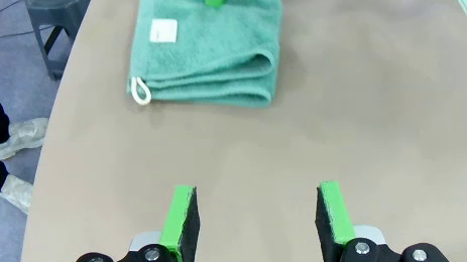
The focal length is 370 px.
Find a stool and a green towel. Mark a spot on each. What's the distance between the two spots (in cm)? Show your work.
Stool: pixel (57, 5), depth ≈ 117.5 cm
Green towel: pixel (221, 55), depth ≈ 41.4 cm
Difference in the image plane ≈ 75.6 cm
Depth difference = 117.5 − 41.4 = 76.1 cm
Total distance = √(difference in the image plane² + depth difference²) = √(75.6² + 76.1²) = 107.3 cm
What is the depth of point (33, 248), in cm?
30.4
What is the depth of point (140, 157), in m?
0.368
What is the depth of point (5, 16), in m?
1.749
